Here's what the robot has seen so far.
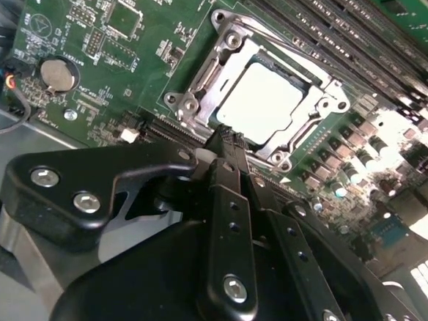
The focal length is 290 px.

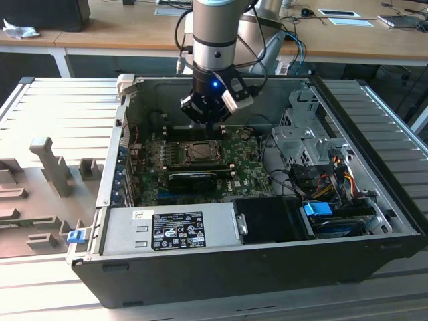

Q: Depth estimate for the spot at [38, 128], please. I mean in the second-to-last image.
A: 19.2 centimeters
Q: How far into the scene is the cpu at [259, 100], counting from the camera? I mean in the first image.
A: 17.8 centimeters
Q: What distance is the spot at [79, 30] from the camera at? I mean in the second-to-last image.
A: 16.5 centimeters
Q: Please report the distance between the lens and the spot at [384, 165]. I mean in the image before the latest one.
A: 21.2 centimeters
